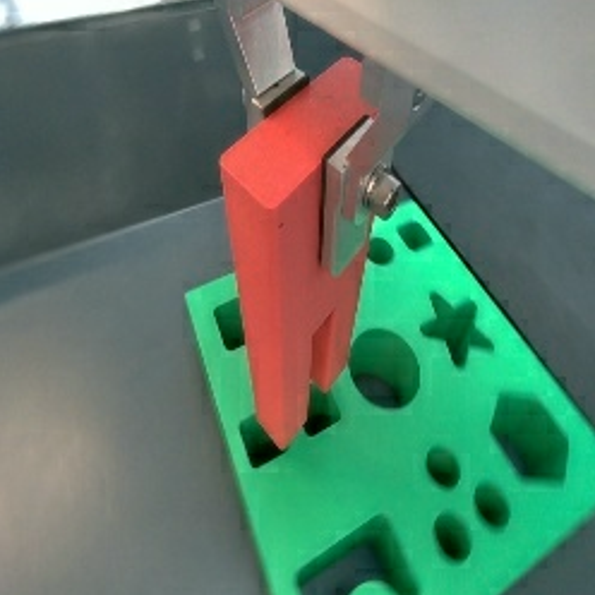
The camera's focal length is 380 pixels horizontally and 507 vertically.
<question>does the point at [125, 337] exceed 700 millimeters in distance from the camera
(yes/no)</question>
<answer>No</answer>
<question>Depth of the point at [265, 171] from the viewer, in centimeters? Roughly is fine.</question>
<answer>11</answer>
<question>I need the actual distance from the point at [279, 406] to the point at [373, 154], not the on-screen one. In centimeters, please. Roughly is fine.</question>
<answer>11</answer>
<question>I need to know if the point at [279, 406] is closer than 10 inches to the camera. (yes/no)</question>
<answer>Yes</answer>
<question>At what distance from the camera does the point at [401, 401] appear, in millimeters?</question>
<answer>313</answer>
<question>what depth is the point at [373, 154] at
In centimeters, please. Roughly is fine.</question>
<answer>11</answer>
